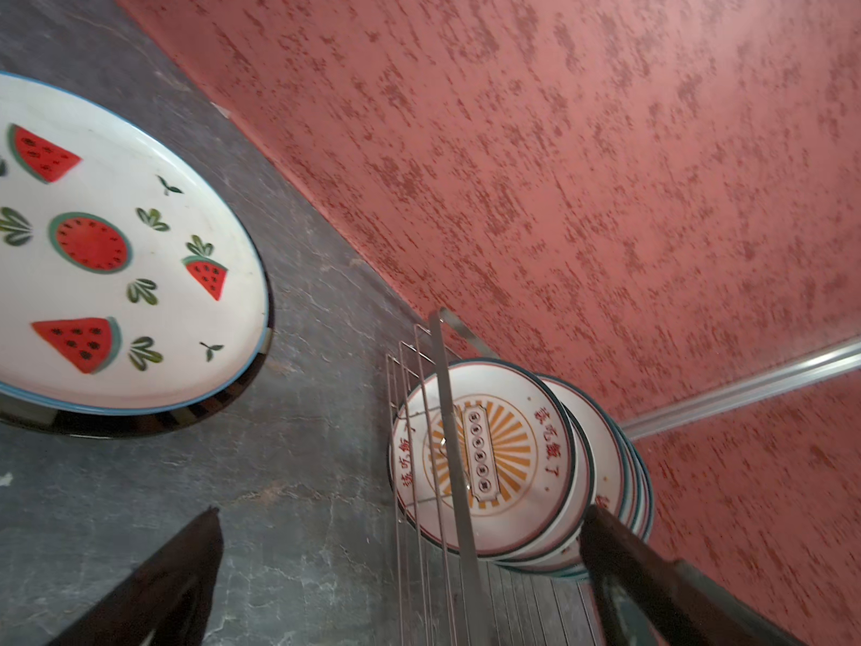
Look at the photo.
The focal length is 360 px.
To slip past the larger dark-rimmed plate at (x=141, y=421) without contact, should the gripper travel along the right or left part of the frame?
right
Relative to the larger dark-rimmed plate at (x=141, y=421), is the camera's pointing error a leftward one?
no
